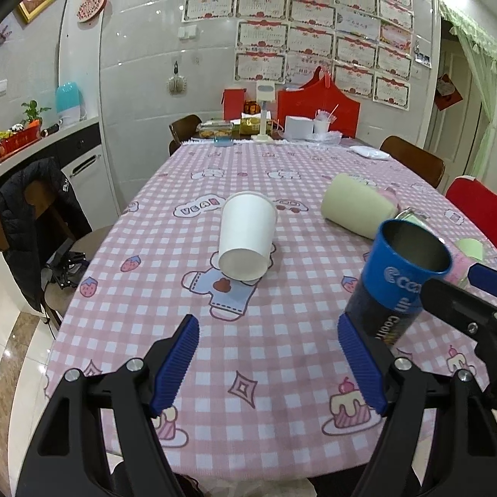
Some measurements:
[request] How far back from the lens is the white paper cup located at (249, 214) (inches)?
[reply] 10.2
[request] The white paper cup located at (249, 214) — real length (inches)?
[reply] 4.2
[request] Edge to edge, how wide is the white paper cup located at (249, 214) (inches)?
[reply] 2.3
[request] How far does the blue can located at (374, 294) lie from the point of view of this shot (inches)?
[reply] 6.4
